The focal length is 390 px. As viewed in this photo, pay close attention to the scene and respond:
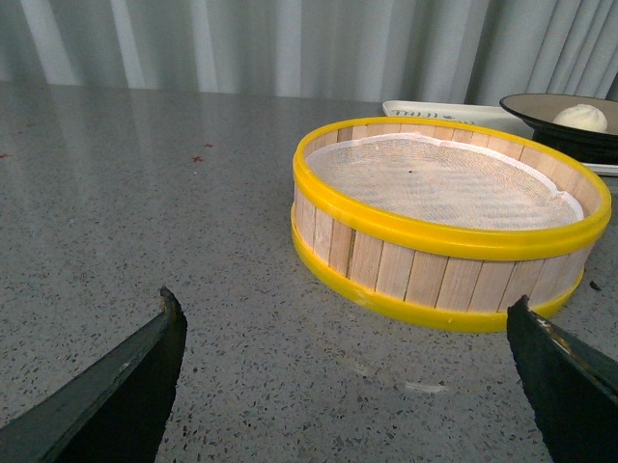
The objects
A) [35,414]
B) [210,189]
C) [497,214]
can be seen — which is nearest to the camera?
[35,414]

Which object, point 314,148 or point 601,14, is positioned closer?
point 314,148

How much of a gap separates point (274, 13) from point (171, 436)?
2.246 feet

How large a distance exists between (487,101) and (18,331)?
77.0 cm

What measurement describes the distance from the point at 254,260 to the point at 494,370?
0.534 feet

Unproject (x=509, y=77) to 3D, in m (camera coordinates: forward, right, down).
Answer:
(0.678, 0.356, -0.284)

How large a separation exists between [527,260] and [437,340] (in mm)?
64

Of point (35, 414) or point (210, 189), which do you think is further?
point (210, 189)

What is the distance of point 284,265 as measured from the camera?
26.9 centimetres

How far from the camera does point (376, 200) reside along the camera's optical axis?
0.986 feet

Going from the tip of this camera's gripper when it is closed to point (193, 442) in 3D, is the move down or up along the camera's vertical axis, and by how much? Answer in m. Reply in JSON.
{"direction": "down", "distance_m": 0.065}

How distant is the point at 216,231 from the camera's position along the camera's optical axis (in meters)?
0.305

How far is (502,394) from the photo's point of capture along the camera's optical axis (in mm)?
187

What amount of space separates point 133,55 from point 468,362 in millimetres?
745

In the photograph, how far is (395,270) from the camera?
0.213 meters

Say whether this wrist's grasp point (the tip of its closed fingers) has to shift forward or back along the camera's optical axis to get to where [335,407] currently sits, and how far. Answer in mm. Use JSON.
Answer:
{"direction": "forward", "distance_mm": 75}

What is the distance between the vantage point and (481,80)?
0.711 m

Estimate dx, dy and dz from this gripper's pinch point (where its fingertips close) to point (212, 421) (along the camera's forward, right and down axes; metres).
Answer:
(0.067, -0.051, 0.060)

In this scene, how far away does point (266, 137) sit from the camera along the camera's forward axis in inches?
20.29

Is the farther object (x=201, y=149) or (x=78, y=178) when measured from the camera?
(x=201, y=149)

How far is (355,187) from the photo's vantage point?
1.041ft

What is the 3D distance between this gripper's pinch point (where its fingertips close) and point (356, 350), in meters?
0.114

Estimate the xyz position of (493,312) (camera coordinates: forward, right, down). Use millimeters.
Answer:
(216, 104, 42)

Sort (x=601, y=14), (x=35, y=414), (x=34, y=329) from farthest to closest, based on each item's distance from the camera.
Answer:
1. (x=601, y=14)
2. (x=34, y=329)
3. (x=35, y=414)

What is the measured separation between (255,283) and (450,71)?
0.604m

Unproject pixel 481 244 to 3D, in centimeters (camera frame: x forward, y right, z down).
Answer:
(19.2, 8.6, 0.4)

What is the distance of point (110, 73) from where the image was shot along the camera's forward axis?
2.413 feet
